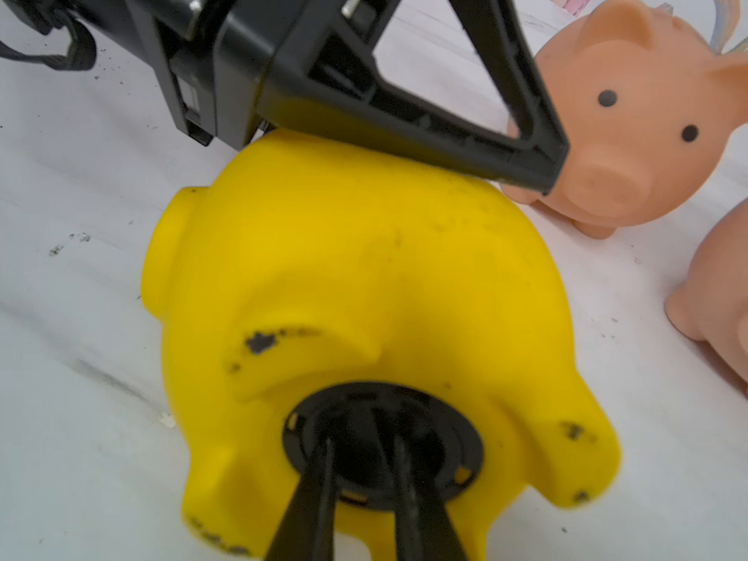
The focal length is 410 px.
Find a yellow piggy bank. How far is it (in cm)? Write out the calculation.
Location: (348, 264)
Edge pixels: (163, 332), (577, 374)
Apparent size = √((577 - 163)² + (374 - 332)²) = 416 px
True size ≈ 8.5 cm
Depth = focal length · true size / apparent size = 410 · 8.5 / 416 = 8.4 cm
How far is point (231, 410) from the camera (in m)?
0.082
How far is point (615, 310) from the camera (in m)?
0.218
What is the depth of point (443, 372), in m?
0.078
